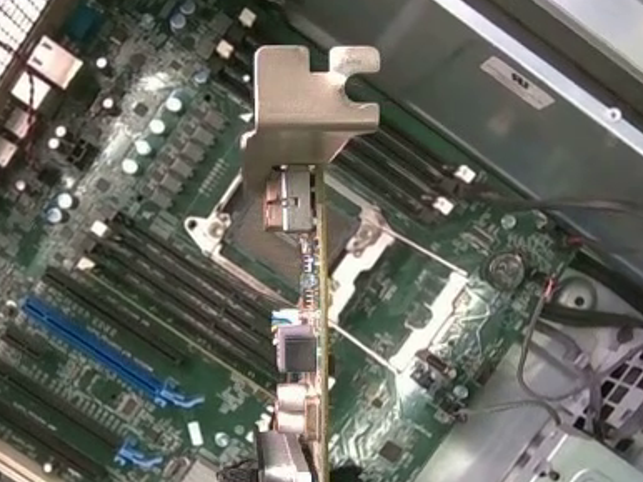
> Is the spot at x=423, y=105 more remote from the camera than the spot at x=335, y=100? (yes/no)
yes
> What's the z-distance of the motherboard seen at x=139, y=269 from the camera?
Its depth is about 35.6 centimeters.
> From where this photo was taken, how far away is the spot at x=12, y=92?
It's about 32.2 centimeters away.
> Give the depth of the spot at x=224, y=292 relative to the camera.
It's 36.3 centimeters away.
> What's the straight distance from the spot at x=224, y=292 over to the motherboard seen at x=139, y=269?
4.9 centimeters or so.
